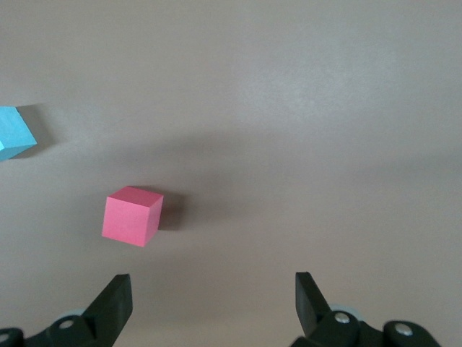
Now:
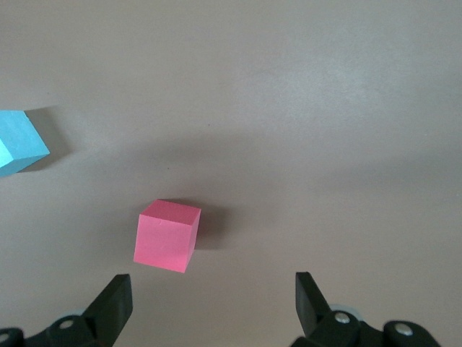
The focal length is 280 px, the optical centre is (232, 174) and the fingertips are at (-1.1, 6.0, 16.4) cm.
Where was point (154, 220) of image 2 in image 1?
[119, 202]
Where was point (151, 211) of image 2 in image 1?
[118, 195]
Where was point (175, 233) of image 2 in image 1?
[136, 214]
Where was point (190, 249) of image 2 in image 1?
[151, 228]
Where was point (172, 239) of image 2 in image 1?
[134, 218]
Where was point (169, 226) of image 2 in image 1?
[131, 207]
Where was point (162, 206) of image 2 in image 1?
[129, 191]
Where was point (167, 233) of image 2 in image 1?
[130, 213]
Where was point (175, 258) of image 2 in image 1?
[135, 234]
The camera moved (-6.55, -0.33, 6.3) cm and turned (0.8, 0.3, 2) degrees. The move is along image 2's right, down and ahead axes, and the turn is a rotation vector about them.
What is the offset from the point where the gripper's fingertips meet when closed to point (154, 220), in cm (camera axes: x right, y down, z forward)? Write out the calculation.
In image 1: (119, 202)
Lens distortion: small
Corrected for the turn = (119, 202) rotated by (-0.8, -0.3, -2) degrees = (118, 210)
Shift in x = 118 - 154 = -36 px
Pixels from centre = 118 - 232 = -114 px
Depth = (focal length · move right - pixels from centre · move ahead) / shift = (280 · (-6.55) - (-114) · 6.3) / (-36) = (-1834 - (-718.2)) / (-36) = -1115.8 / (-36) = 31.0 cm
Right of the camera = (x - centre x) · depth / focal length = (154 - 232) · 31.0 / 280 = -8.6 cm
Down from the camera = (y - centre y) · depth / focal length = (220 - 174) · 31.0 / 280 = 5.1 cm
From the fingertips = (right, down, depth) - fingertips = (-8.6, 5.1, 31.0) - (-1.1, 6.0, 16.4) = (-7.5, -0.9, 14.6) cm
Between the fingers? no
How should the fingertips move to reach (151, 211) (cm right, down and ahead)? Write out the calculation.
In image 1: (118, 195)
Lens distortion: small
Corrected for the turn = (118, 195) rotated by (-0.8, -0.3, -2) degrees = (117, 203)
Shift in x = 117 - 151 = -34 px
Pixels from centre = 117 - 232 = -115 px
Depth = (focal length · move right - pixels from centre · move ahead) / shift = (280 · (-6.55) - (-115) · 6.3) / (-34) = (-1834 - (-724.5)) / (-34) = -1109.5 / (-34) = 32.6 cm
Right of the camera = (x - centre x) · depth / focal length = (151 - 232) · 32.6 / 280 = -9.4 cm
Down from the camera = (y - centre y) · depth / focal length = (211 - 174) · 32.6 / 280 = 4.3 cm
From the fingertips = (right, down, depth) - fingertips = (-9.4, 4.3, 32.6) - (-1.1, 6.0, 16.4) = (-8.3, -1.7, 16.2) cm
Between the fingers? no
